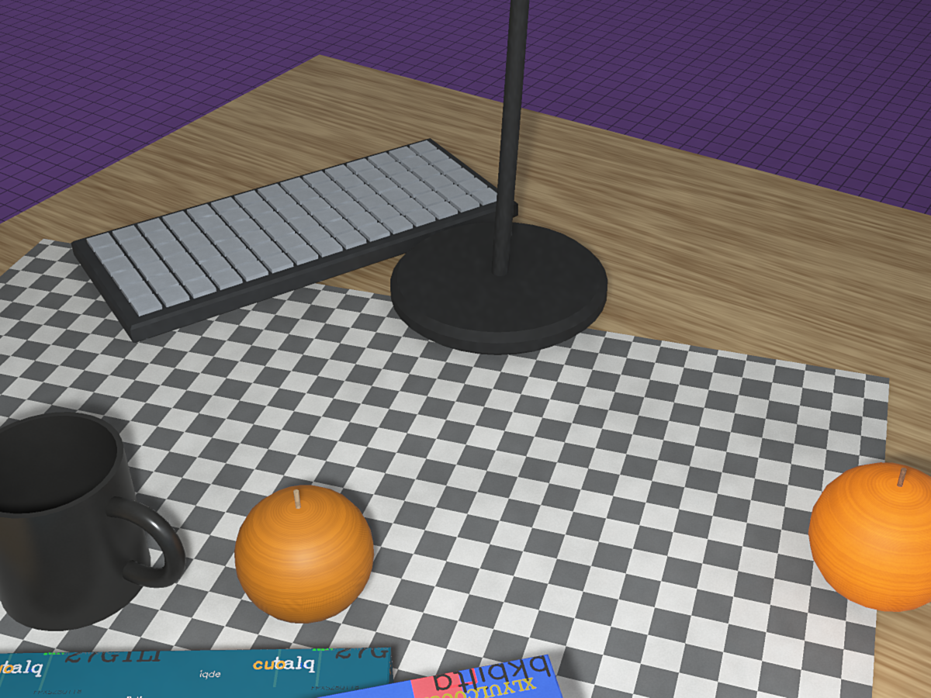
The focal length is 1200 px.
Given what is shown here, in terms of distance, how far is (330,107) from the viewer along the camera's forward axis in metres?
1.076

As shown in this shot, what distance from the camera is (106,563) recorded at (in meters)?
0.580

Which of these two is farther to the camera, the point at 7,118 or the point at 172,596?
the point at 7,118

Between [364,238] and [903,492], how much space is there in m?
0.428

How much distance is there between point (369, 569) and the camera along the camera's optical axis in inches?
22.86

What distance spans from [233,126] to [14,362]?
35.6 cm

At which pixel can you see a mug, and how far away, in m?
(80, 537), 0.562 m

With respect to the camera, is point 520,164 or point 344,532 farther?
point 520,164

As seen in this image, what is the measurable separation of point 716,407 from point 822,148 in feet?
6.650

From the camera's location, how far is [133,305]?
79.0 cm

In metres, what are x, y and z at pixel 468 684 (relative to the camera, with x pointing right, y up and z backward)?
(0.001, -0.131, -0.469)

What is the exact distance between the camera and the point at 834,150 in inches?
101.68

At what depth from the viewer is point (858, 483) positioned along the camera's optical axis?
1.879 ft

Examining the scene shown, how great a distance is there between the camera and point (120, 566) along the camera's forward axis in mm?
589

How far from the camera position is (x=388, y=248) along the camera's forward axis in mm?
855

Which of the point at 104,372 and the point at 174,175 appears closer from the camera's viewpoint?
the point at 104,372

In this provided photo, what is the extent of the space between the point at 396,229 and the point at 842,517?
1.343 ft

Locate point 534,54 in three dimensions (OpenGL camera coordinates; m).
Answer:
(0.174, 0.745, -3.034)
